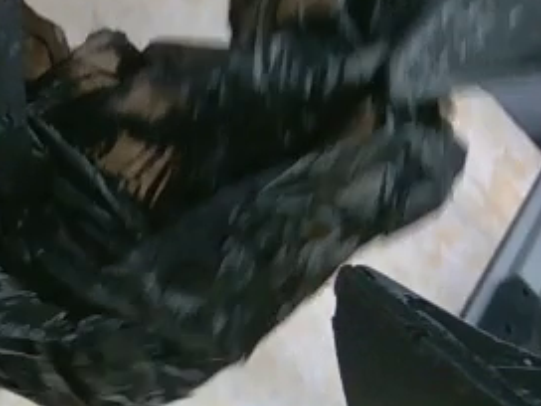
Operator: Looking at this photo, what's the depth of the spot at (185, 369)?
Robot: approximately 21.6 cm
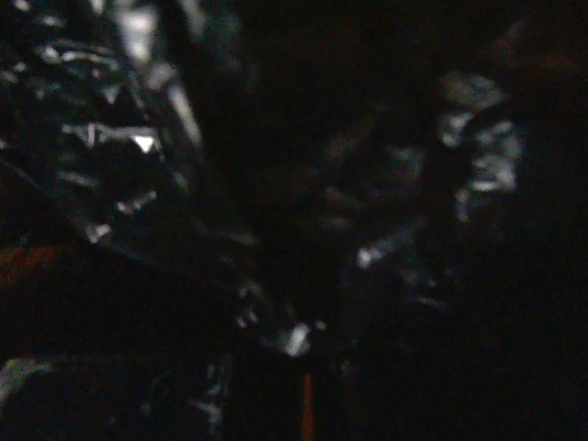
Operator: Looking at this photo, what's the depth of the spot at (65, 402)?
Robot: approximately 3.2 cm
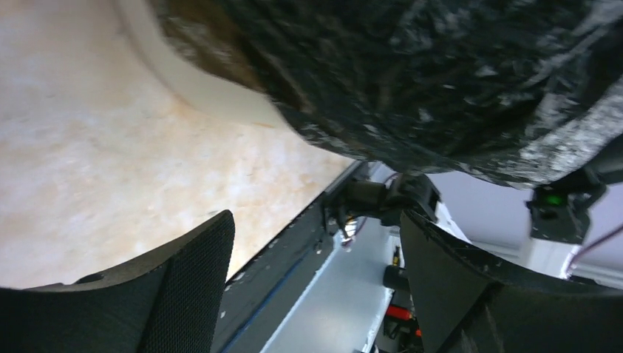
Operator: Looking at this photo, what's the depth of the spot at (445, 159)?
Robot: approximately 13.0 cm
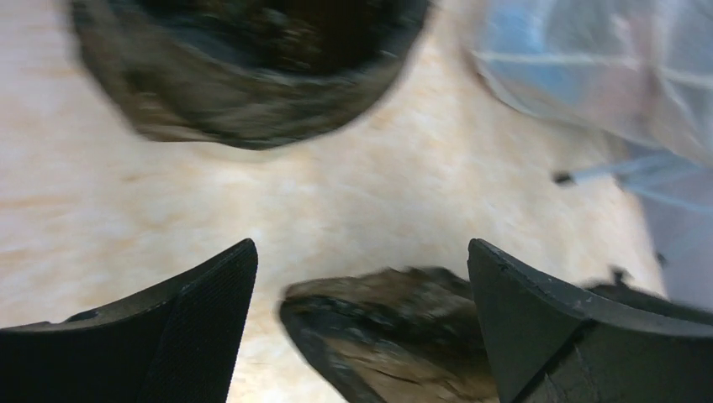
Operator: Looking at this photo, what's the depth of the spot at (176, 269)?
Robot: approximately 39.8 cm
